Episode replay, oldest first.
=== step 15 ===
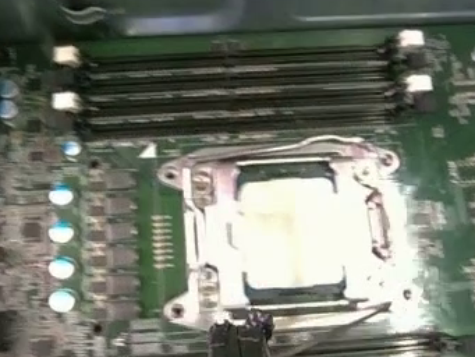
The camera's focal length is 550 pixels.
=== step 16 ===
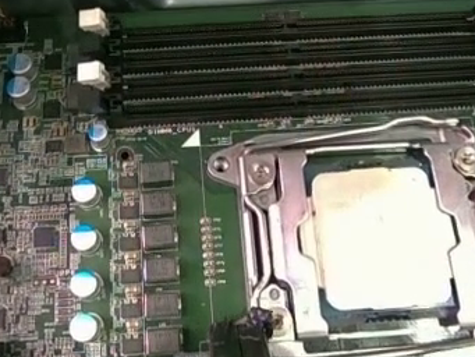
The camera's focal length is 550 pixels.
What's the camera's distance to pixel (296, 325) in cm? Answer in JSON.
{"value_cm": 17.4}
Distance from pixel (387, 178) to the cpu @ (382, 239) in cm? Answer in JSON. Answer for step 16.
{"value_cm": 2.0}
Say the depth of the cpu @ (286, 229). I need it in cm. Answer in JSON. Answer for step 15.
{"value_cm": 23.1}
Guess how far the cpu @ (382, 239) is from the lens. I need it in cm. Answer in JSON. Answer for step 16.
{"value_cm": 17.9}
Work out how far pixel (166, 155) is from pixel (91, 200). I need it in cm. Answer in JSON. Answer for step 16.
{"value_cm": 3.0}
